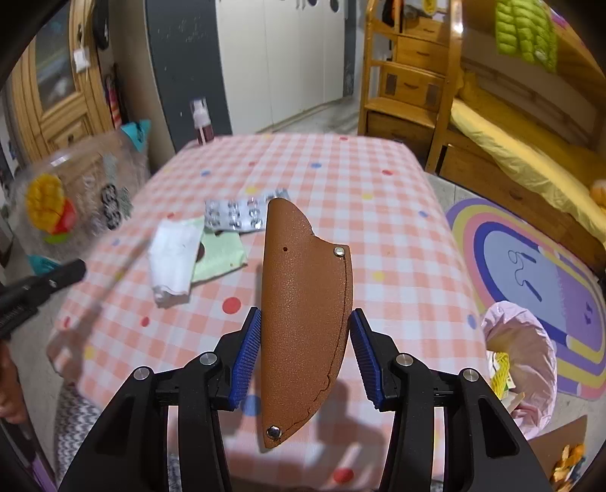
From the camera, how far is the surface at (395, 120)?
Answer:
The depth is 43.1 in.
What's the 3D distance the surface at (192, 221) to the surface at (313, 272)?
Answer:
The distance is about 6.5 in.
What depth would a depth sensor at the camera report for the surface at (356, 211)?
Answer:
9.5 in.
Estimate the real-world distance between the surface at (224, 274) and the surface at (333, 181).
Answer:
It's about 6.8 in.
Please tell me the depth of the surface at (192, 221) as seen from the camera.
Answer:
Approximately 8.9 in.
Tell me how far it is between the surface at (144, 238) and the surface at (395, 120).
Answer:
Roughly 53.0 in in a straight line.
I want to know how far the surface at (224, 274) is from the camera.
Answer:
Close to 7.5 in.
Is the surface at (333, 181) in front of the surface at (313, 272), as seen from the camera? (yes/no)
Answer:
no
